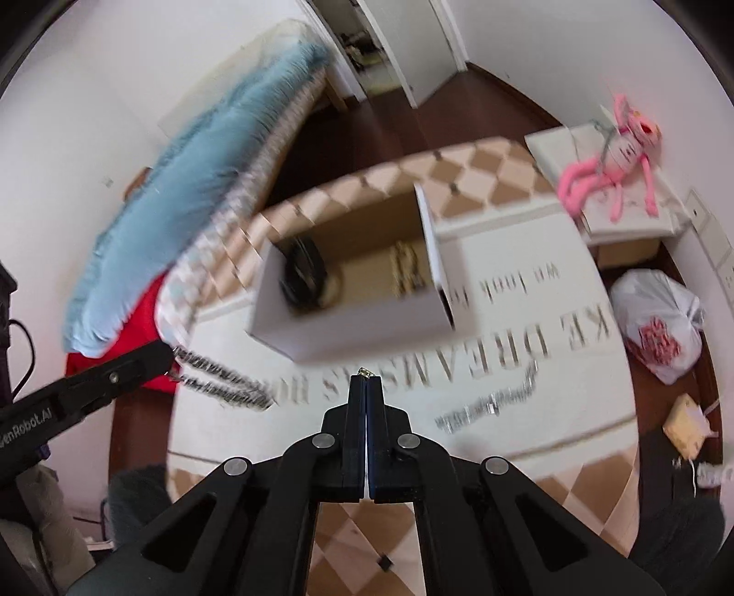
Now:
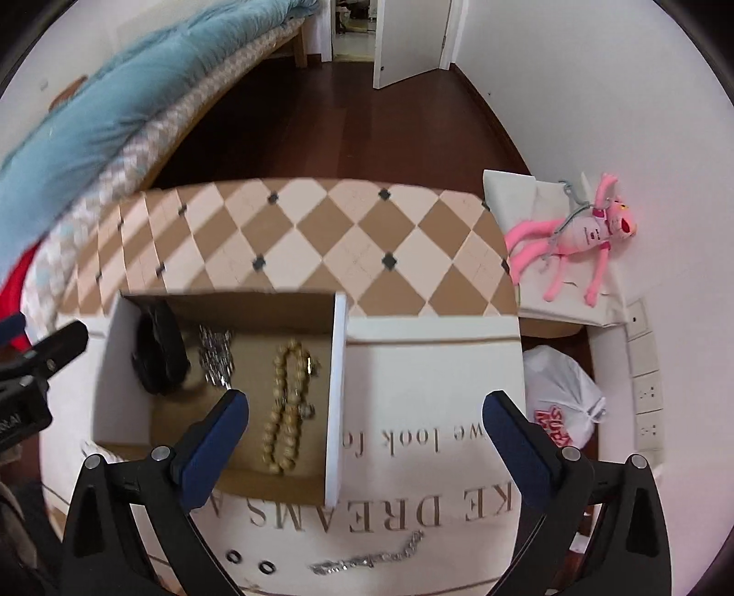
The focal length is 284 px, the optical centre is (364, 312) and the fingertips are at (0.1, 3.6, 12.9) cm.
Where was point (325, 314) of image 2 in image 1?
[414, 213]
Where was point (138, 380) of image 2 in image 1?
[285, 303]
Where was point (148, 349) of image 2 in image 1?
[293, 278]
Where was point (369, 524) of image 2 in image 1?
[487, 363]
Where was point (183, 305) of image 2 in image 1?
[318, 238]
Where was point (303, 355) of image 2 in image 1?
[409, 249]
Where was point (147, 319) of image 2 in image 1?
[294, 250]
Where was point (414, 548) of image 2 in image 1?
[531, 381]
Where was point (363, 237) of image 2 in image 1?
[431, 183]
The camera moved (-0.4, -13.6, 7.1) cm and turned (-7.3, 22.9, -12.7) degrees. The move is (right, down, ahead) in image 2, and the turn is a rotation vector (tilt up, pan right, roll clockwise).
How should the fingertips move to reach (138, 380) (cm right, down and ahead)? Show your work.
In image 1: (285, 303)
Lens distortion: too large to triangulate
Depth: about 17.5 cm
Right of the camera: about -18.8 cm
Down from the camera: about 5.7 cm
From the fingertips = (right, down, depth) - fingertips = (-18.8, 5.7, 17.5) - (0.1, 3.6, 12.9) = (-18.9, 2.1, 4.6) cm
Would the fingertips close on that exact spot? no
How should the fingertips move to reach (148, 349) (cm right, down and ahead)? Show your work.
In image 1: (293, 278)
Lens distortion: too large to triangulate
Depth: about 17.9 cm
Right of the camera: about -17.5 cm
Down from the camera: about 3.0 cm
From the fingertips = (right, down, depth) - fingertips = (-17.5, 3.0, 17.9) - (0.1, 3.6, 12.9) = (-17.6, -0.6, 5.0) cm
Would the fingertips close on that exact spot? no
